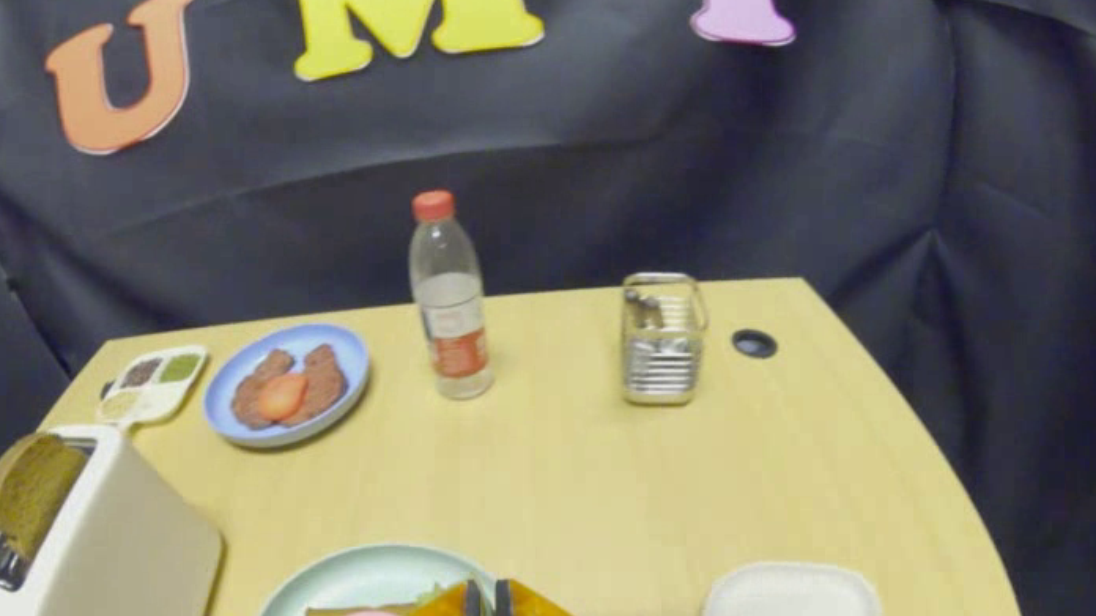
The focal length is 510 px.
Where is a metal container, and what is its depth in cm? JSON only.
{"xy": [660, 337], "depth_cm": 44.7}
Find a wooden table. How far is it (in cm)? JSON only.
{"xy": [580, 484], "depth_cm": 40.7}
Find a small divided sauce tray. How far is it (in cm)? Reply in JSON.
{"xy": [153, 383], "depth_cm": 57.2}
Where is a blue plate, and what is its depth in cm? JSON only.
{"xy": [287, 386], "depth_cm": 51.9}
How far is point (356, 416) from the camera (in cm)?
51.1
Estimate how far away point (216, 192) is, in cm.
66.3
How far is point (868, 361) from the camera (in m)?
0.48
